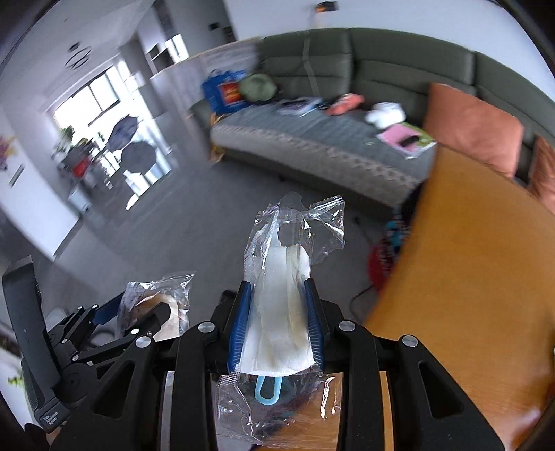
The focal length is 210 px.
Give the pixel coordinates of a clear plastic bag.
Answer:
[288,295]

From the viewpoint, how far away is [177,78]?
3.664 ft

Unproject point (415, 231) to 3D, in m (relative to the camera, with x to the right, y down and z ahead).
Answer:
(0.194, -0.004, 0.254)

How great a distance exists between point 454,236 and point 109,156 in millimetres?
4485

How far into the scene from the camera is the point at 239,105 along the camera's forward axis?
135.7cm

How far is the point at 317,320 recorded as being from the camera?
8.2cm

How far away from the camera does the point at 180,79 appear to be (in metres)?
1.147

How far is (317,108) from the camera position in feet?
3.639

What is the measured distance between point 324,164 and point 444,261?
74.1 centimetres

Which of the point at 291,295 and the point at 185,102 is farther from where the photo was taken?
the point at 185,102

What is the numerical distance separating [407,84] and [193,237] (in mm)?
1590

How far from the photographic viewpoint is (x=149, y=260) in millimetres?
1298

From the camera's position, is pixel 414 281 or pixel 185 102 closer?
pixel 414 281

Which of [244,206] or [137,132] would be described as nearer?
[244,206]

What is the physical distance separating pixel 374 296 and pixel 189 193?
1510 mm

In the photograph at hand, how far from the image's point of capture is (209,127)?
139.4 cm

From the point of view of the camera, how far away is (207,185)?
161.3cm

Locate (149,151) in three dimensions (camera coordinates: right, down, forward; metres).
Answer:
(-1.964, -1.268, 2.682)

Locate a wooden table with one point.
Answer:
(468,278)
